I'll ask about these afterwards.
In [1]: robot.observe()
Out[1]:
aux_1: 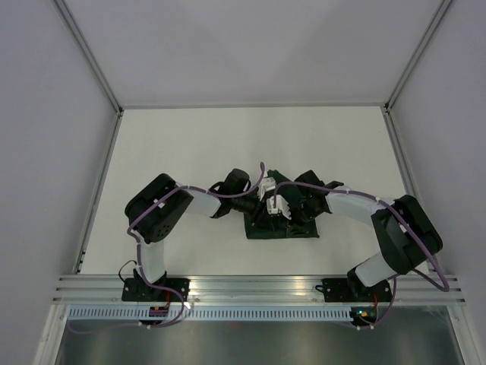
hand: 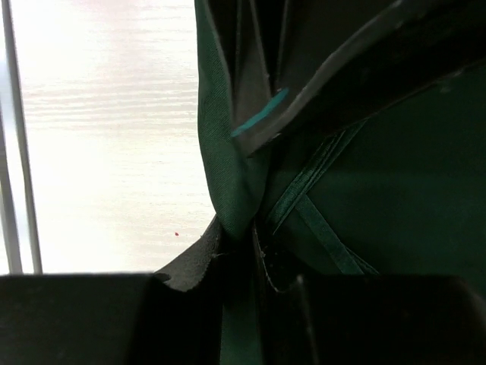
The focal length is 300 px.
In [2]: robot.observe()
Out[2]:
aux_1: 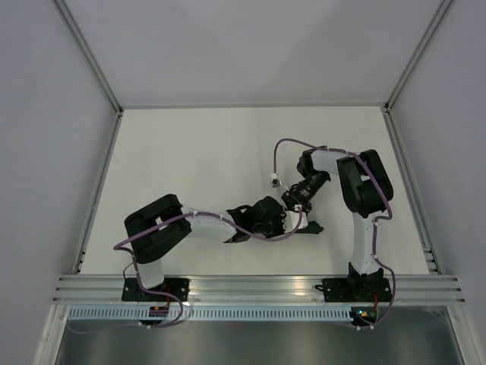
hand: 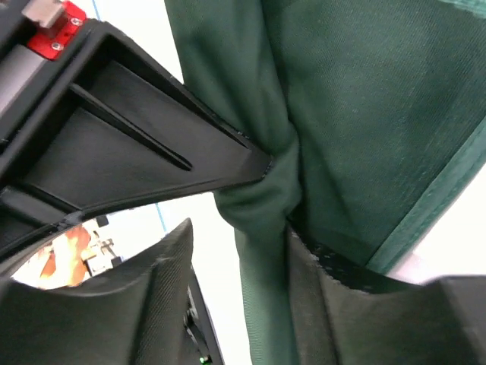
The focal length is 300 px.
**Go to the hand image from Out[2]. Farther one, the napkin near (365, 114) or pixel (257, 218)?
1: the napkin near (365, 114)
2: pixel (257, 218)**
2

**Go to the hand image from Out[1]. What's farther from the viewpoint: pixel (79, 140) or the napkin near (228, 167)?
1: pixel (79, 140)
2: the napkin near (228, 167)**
1

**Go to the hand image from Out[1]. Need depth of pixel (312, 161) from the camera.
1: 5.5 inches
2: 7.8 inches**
1

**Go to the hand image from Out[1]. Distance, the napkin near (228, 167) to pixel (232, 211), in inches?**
0.8 inches

